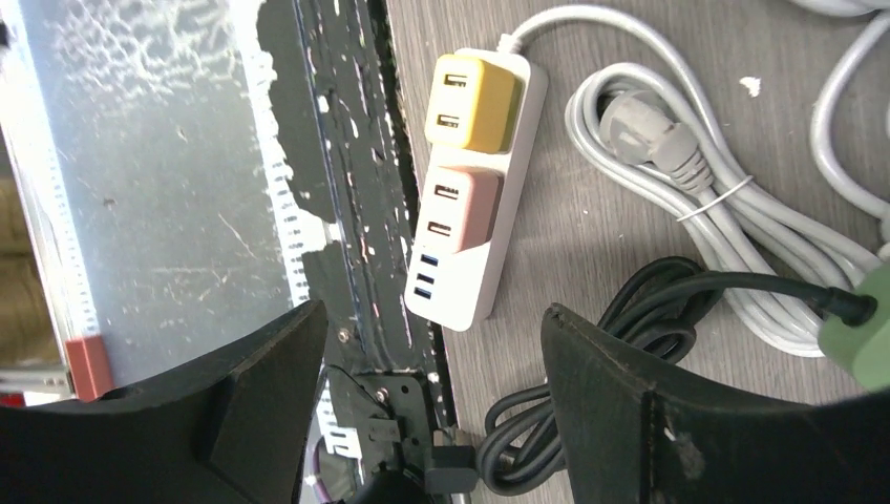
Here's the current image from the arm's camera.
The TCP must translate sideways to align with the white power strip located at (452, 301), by 0.011 meters right.
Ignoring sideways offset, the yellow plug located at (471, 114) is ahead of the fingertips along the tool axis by 0.097 meters.
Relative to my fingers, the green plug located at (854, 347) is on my right.
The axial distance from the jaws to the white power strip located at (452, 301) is 0.074 meters.
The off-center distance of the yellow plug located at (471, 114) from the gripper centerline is 0.018 meters right.
